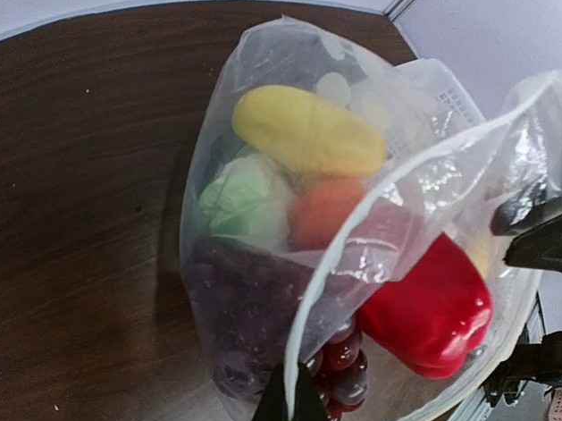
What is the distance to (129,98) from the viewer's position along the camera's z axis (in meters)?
0.27

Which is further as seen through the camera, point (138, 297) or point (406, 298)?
point (138, 297)

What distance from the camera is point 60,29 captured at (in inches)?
10.16

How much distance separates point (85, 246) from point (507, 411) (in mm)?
717

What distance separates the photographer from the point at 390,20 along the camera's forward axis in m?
0.57

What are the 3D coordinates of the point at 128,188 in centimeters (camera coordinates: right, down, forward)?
(-13.9, -2.1, 25.0)

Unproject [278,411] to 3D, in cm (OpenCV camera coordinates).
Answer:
(-0.1, 4.9, 6.3)

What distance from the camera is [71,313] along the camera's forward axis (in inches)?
7.86

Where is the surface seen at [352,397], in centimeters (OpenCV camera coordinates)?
(3.3, 8.7, 11.9)

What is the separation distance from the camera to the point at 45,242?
20.5 cm

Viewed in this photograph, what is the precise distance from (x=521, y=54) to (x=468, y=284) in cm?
58.3

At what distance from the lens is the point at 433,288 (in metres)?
0.12

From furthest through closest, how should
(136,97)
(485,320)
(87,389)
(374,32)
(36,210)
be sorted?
1. (374,32)
2. (136,97)
3. (36,210)
4. (87,389)
5. (485,320)

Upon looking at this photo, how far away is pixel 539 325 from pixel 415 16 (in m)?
0.78

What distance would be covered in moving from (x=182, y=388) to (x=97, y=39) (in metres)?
0.39

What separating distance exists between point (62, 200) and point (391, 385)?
0.40 metres

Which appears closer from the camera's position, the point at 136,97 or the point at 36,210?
the point at 36,210

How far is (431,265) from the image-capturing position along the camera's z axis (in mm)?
122

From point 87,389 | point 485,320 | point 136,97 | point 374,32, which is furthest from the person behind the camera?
point 374,32

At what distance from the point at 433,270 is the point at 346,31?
0.49 m

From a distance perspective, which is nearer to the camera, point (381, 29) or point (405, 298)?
point (405, 298)

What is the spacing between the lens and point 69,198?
22.4cm

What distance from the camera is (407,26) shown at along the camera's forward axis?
0.57 metres
